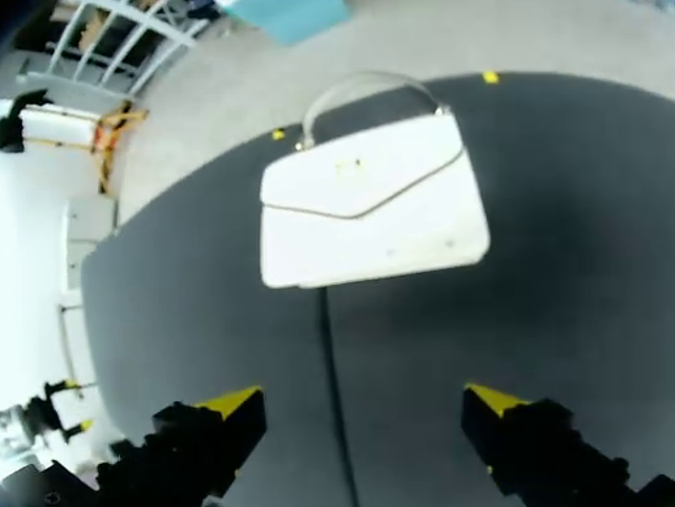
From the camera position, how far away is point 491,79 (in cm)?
23.1

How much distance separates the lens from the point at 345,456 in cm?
27.6

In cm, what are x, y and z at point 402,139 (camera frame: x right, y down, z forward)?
(5.2, -9.6, 21.2)

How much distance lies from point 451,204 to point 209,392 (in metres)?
0.440

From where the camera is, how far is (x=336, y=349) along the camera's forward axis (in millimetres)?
289

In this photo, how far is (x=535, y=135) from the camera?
0.696 feet

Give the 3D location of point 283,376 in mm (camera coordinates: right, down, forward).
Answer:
(-69, 151, 317)

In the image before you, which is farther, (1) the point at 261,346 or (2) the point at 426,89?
(1) the point at 261,346

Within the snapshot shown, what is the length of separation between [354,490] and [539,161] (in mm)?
450

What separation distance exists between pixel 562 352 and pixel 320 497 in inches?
14.72

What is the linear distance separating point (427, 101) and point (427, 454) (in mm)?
391

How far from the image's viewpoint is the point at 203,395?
391mm

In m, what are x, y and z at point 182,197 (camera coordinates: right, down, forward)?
(-0.273, -0.104, 0.428)

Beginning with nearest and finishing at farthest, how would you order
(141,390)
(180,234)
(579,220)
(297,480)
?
(579,220) → (297,480) → (180,234) → (141,390)

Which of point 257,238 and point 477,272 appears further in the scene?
point 257,238

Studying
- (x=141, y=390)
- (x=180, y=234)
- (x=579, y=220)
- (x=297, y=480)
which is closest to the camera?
(x=579, y=220)

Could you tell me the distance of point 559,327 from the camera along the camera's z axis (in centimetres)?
19.3

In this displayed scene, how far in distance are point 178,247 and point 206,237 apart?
0.085 meters

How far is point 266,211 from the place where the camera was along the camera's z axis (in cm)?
26.1

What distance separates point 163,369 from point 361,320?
44.6 centimetres

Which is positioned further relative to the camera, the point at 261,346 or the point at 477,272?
the point at 261,346

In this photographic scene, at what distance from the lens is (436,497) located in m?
0.221

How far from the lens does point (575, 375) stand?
178 millimetres
